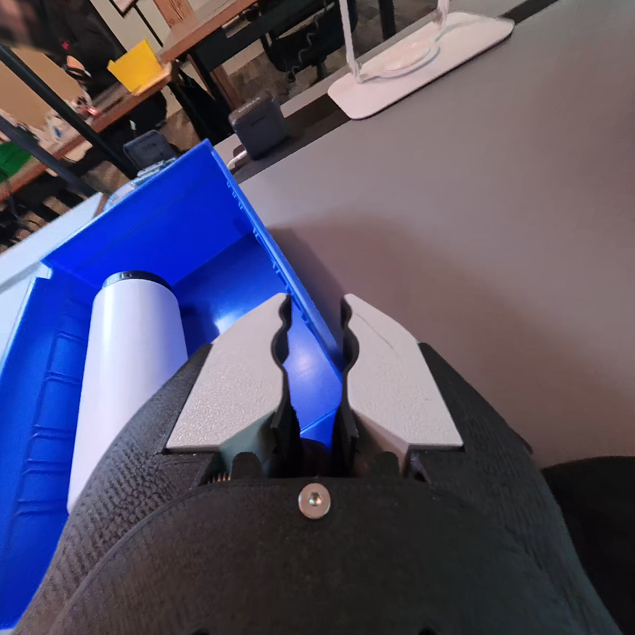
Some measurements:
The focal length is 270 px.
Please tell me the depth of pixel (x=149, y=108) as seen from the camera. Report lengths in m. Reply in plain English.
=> The range from the camera to pixel (x=149, y=108) is 1.331 metres.
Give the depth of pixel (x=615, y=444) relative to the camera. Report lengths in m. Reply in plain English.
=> Pixel (x=615, y=444) sits 0.133 metres from the camera.
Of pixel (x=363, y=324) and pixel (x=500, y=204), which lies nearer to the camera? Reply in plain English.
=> Of pixel (x=500, y=204) and pixel (x=363, y=324), the one nearer the lens is pixel (x=363, y=324).
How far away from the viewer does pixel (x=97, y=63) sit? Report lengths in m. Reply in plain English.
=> From where the picture was taken, pixel (x=97, y=63) is about 1.648 metres away.
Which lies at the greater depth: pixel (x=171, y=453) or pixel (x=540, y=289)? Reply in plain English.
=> Depth comparison of pixel (x=171, y=453) and pixel (x=540, y=289): the farther is pixel (x=540, y=289).
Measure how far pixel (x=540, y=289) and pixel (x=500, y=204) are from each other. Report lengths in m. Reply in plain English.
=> The segment joining pixel (x=540, y=289) and pixel (x=500, y=204) has a length of 0.087 metres.
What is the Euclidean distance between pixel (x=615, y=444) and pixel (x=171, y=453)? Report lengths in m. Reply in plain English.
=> Going straight from pixel (x=615, y=444) to pixel (x=171, y=453) covers 0.198 metres.
